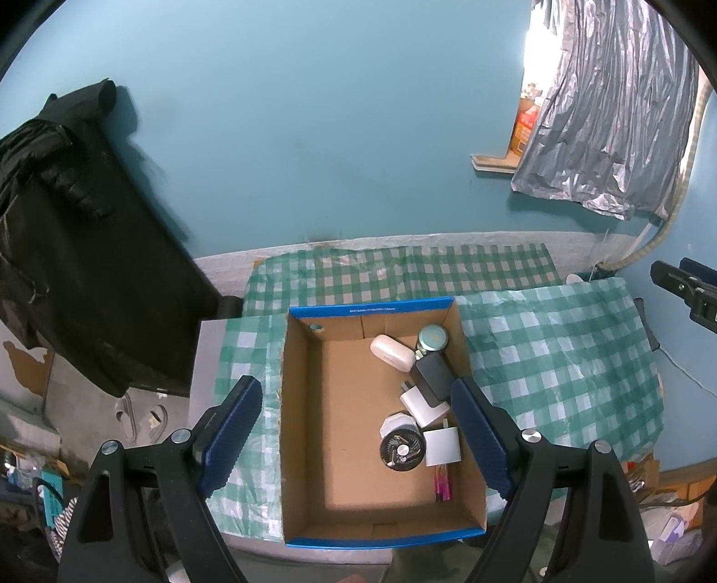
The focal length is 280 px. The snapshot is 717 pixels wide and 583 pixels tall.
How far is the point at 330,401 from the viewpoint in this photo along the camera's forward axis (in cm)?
40.0

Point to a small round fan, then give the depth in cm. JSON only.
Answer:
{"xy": [401, 450], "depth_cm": 31.2}

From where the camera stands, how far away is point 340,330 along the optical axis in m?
0.42

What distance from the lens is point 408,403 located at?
0.37 metres

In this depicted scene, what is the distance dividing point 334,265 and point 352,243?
0.321 ft

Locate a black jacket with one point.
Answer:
(69, 232)

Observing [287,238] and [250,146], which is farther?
[287,238]

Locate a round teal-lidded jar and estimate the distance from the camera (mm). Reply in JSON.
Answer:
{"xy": [433, 337], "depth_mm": 379}

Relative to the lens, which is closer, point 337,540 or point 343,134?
point 337,540

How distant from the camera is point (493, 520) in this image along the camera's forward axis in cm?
27.0

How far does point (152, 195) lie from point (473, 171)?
1.00 m

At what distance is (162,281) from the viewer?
2.524 feet

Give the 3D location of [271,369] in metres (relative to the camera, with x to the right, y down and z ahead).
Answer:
(-0.143, 0.129, 0.435)

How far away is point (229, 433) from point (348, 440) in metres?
0.33

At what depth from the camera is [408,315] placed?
0.39m

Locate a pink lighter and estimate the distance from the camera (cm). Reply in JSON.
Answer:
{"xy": [441, 483], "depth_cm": 31.2}

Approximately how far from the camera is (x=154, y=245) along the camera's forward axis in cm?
73.1

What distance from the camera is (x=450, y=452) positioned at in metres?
0.31

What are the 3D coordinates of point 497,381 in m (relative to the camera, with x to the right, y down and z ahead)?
(0.224, 0.142, 0.395)

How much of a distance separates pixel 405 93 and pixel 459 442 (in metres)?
0.70

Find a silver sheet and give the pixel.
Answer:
(598, 108)

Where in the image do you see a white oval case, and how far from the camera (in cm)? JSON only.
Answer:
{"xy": [392, 353], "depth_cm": 40.0}

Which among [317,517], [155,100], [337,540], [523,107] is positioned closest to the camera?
[337,540]
